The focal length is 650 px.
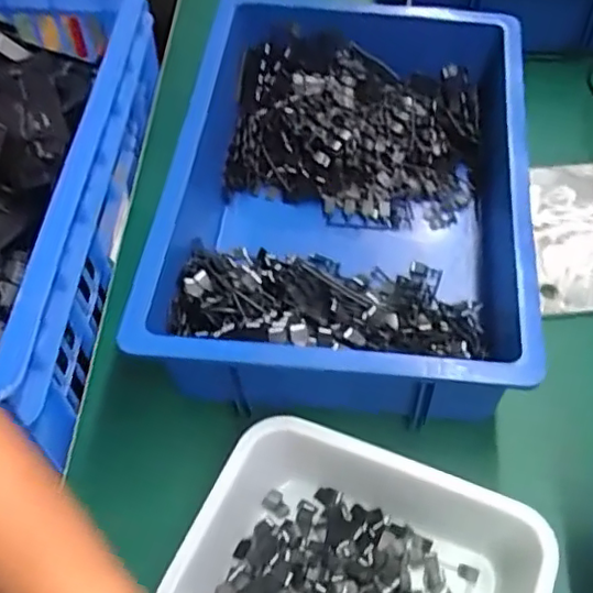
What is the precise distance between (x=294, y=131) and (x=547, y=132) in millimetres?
393

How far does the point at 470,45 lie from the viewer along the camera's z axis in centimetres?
73.2

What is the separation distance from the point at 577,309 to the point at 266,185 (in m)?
0.348

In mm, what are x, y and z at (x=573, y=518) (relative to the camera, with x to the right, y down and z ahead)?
(314, 251, 675)

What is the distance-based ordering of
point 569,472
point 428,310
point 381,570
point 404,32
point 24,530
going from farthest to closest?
point 404,32 → point 569,472 → point 428,310 → point 381,570 → point 24,530

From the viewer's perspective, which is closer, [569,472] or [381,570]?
[381,570]

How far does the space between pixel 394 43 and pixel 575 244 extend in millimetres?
306

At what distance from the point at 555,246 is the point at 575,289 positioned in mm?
57

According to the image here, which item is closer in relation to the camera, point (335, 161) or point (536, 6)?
point (335, 161)

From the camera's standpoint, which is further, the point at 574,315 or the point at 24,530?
the point at 574,315

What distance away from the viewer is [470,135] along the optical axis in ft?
2.393

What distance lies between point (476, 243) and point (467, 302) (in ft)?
0.313

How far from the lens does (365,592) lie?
0.464 meters

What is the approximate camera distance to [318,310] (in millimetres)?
540

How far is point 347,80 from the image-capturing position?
738 mm

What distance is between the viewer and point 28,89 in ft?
2.674

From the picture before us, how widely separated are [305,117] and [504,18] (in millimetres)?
237

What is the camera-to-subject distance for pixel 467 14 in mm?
714

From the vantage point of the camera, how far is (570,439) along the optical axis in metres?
0.665

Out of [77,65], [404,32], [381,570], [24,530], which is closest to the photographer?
[24,530]

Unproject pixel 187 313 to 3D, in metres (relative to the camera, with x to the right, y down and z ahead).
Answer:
(-0.086, 0.016, 0.542)

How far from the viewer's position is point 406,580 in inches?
18.56

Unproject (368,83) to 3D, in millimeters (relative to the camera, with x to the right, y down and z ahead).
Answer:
(84, -234, 758)
